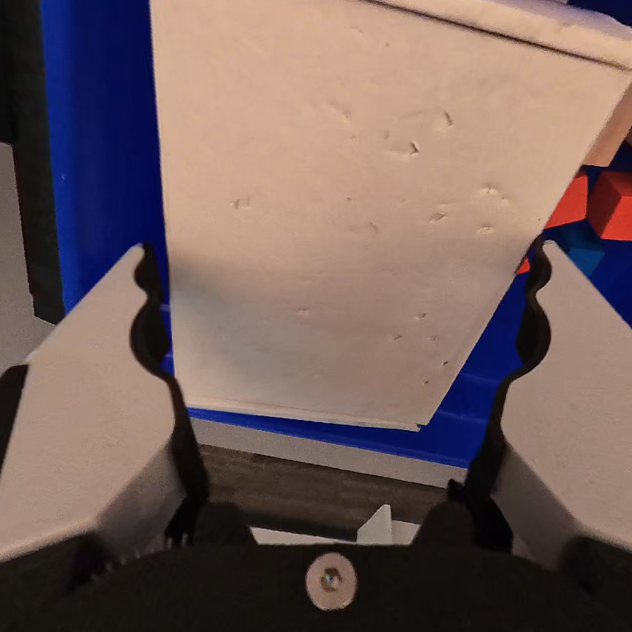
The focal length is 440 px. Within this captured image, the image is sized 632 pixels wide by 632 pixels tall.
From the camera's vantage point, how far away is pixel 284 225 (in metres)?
0.122

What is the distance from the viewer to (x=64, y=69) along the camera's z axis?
103 mm

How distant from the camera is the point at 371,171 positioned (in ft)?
0.357

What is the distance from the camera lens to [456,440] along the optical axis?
23.9 centimetres

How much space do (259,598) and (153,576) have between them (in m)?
0.013

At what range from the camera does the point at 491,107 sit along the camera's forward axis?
0.095 metres

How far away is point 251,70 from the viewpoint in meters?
0.093

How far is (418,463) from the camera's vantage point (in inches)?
17.99

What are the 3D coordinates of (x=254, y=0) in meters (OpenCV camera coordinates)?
(-0.012, -0.063, 0.083)

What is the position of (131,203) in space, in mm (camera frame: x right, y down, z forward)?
(-65, -42, 161)

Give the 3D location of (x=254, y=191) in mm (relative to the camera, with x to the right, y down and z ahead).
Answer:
(-16, -33, 114)

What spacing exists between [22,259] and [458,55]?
28.9 centimetres

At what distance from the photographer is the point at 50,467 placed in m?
0.072

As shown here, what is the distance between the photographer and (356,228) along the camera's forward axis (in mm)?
121
